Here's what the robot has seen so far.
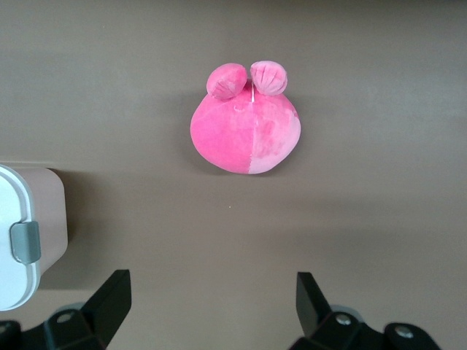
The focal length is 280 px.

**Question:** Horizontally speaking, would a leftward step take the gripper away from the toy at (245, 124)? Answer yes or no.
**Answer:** yes

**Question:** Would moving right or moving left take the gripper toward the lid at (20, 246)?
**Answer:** left

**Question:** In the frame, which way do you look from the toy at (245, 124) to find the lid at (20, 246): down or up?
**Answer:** down

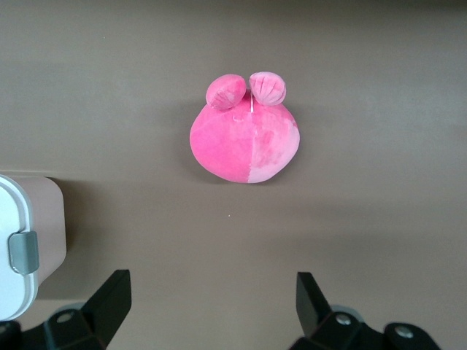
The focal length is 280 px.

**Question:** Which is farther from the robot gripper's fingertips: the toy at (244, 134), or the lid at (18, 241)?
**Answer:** the lid

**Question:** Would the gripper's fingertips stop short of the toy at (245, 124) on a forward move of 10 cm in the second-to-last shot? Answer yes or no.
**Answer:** yes

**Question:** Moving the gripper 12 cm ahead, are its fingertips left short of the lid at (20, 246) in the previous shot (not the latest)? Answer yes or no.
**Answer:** yes

